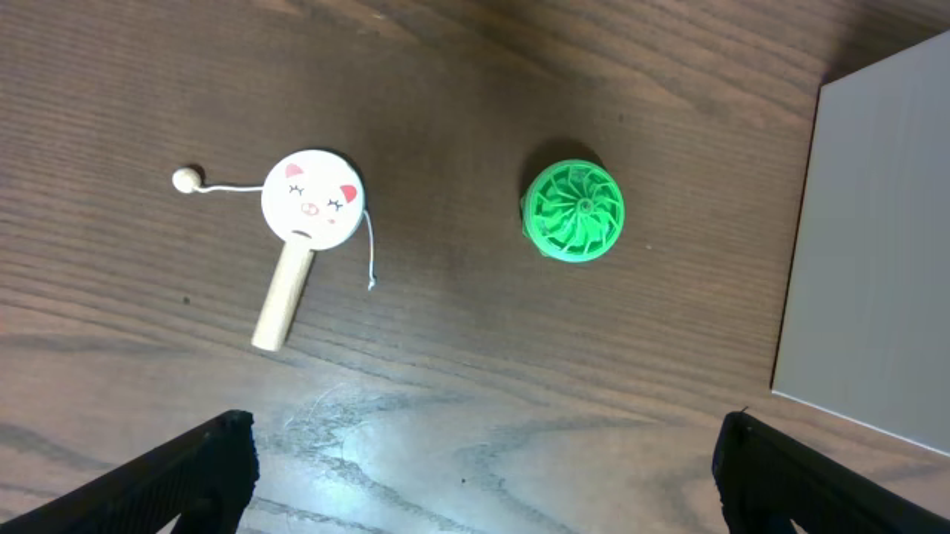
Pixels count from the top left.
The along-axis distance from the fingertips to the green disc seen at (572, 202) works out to 15.8 cm.
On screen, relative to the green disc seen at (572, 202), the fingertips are lower.
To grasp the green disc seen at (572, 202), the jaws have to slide right.
